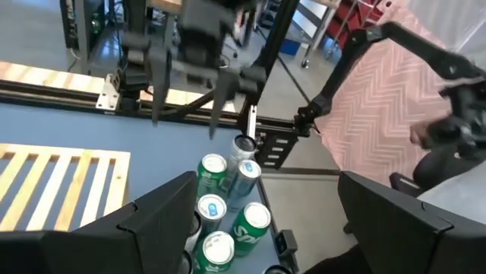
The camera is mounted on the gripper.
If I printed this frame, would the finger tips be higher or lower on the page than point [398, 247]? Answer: Higher.
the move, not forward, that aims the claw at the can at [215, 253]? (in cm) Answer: 6 cm to the left / 25 cm down.
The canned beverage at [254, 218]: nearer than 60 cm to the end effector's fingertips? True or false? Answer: True.
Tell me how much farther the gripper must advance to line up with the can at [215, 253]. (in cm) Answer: 21 cm.
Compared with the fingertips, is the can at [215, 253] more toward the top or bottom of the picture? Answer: Bottom.
